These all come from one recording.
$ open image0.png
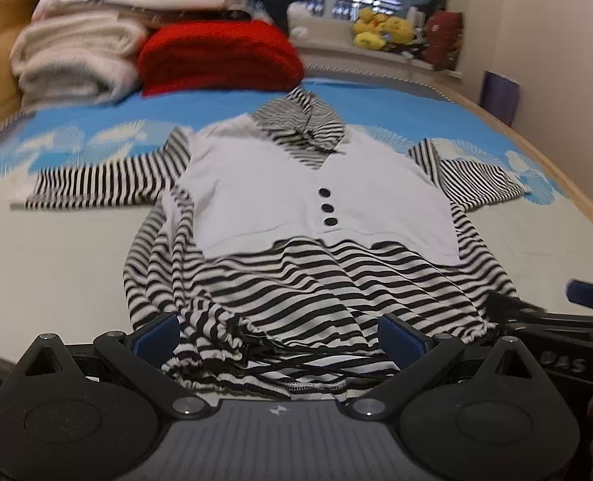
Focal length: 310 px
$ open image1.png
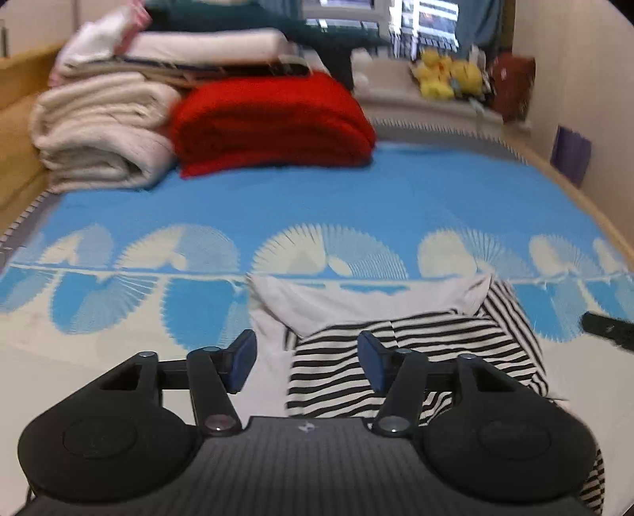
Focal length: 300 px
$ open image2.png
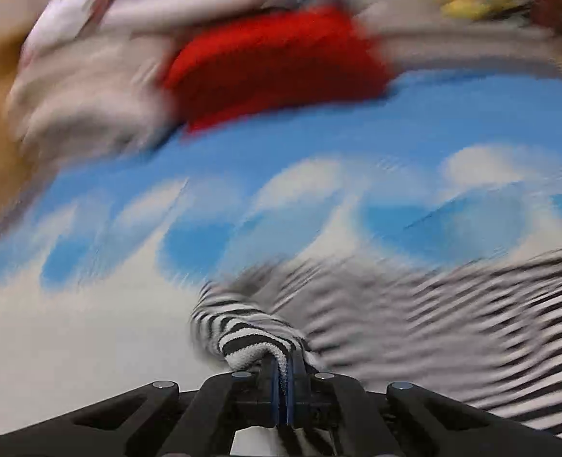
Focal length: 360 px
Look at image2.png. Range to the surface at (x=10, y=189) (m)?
I'd estimate 0.974 meters.
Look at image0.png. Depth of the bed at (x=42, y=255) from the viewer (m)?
I'd say 0.346 meters.
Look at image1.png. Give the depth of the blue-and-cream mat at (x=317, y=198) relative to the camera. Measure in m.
0.691 meters, roughly.
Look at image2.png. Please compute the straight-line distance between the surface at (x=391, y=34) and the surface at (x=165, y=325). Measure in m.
Around 1.269 meters.
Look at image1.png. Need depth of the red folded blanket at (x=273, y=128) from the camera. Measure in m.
It's 0.698 meters away.
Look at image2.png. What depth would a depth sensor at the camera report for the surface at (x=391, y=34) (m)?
It's 1.163 meters away.
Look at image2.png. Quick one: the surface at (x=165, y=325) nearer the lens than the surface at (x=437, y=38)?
yes
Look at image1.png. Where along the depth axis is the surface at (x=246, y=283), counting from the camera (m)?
That's 0.485 meters.
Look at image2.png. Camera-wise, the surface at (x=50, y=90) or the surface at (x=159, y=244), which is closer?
The surface at (x=159, y=244).
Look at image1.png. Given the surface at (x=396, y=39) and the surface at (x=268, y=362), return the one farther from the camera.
The surface at (x=396, y=39) is more distant.
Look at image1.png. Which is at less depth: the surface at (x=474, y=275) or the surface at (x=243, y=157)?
the surface at (x=474, y=275)
